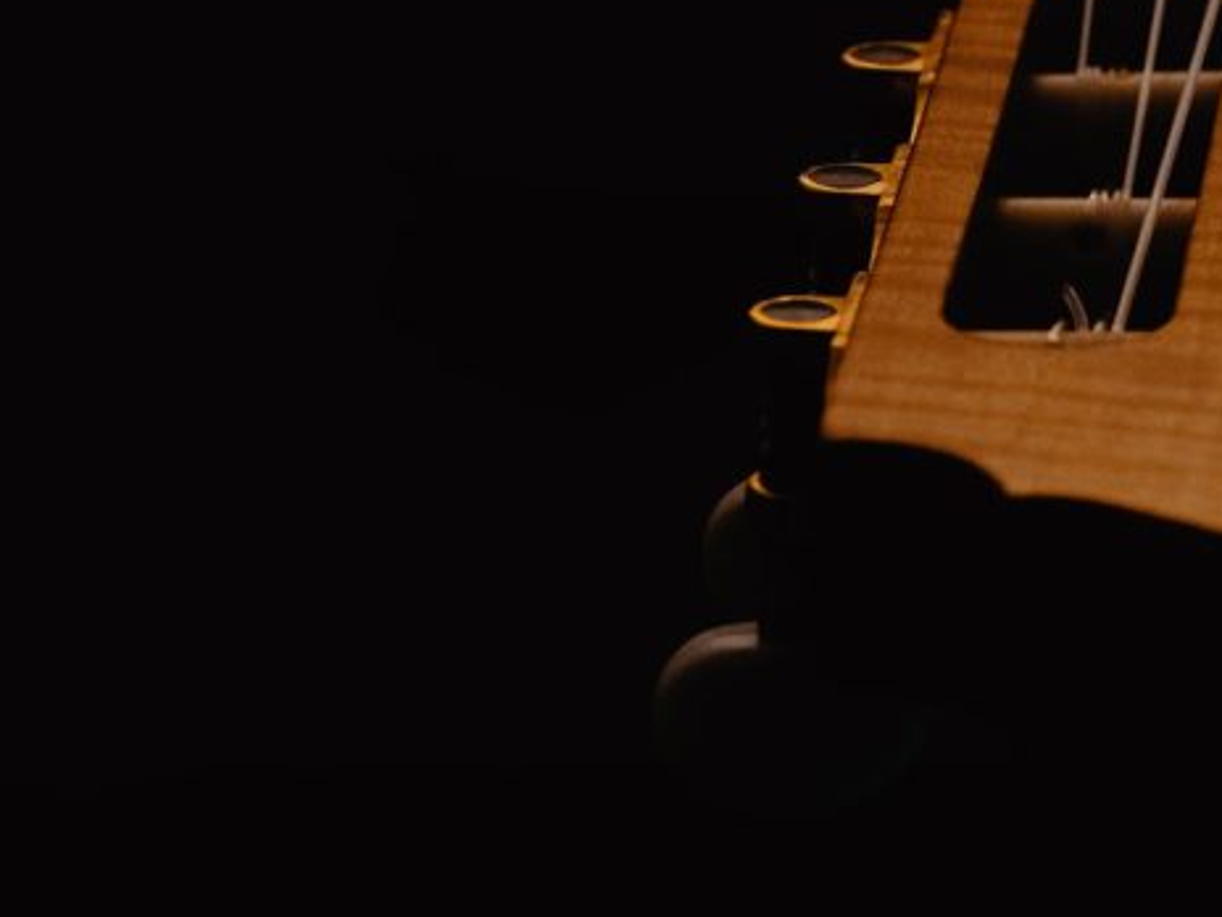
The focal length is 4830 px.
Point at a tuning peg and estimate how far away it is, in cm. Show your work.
Location: (778, 725)
Opposite edges: (657, 694), (912, 760)
Span in the image = √((912 − 657)² + (760 − 694)²) = 263 px
True span ≈ 1.9 cm
Distance = focal length × true span ÷ span in the image = 4830 × 1.9 ÷ 263 = 34.9 cm
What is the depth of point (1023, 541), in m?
0.324
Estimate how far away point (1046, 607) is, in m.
0.322
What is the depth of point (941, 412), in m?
0.332
